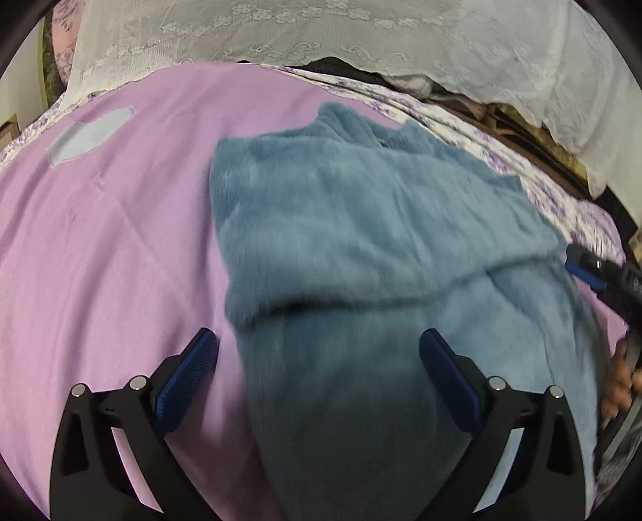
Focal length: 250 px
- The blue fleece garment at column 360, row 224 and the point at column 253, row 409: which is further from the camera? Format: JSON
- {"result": "blue fleece garment at column 360, row 224"}
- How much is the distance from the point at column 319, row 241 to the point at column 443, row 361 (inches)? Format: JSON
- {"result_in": 3}
